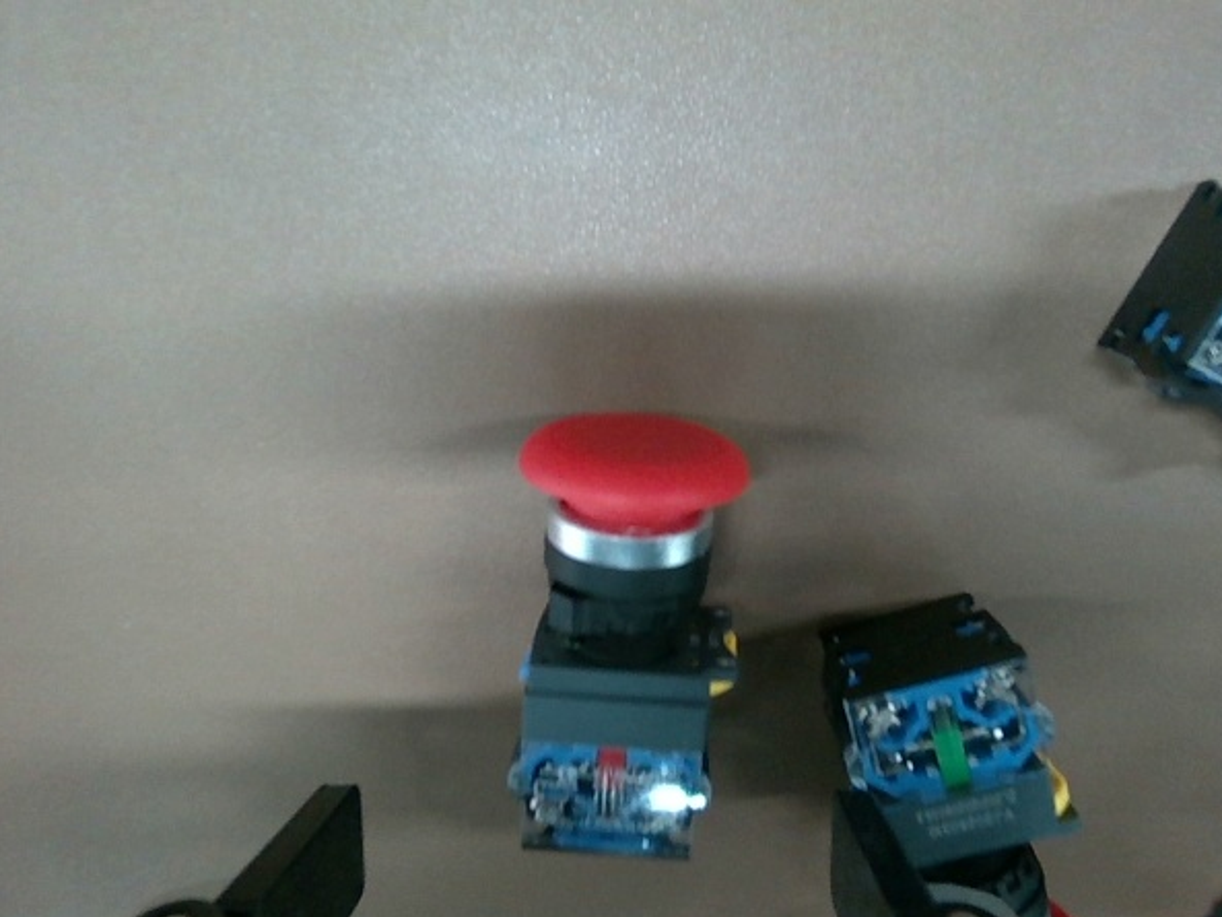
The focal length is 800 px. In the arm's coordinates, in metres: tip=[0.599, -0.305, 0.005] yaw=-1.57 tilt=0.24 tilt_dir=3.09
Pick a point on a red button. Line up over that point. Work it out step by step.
Red button: at (631, 472)
Where the gripper would land: (599, 805)
Gap right in the picture: about 0.008 m
Gap up in the picture: about 0.075 m
Picture right, in the arm's axes = (cos(yaw), sin(yaw)) = (cos(-1.57), sin(-1.57)) = (0.001, -1.000)
Picture up, in the arm's axes = (-sin(yaw), cos(yaw)) = (1.000, 0.001)
Move = gap right * picture right + gap up * picture up = 0.008 * (0.001, -1.000) + 0.075 * (1.000, 0.001) = (0.075, -0.008) m
Target = tip + move = (0.599, -0.305) + (0.075, -0.008) = (0.674, -0.313) m
Length of the move = sqrt(0.075^2 + (-0.008)^2) = 0.075 m
Already lined up (within 0.02 m)? 0.075 >= 0.02, so no
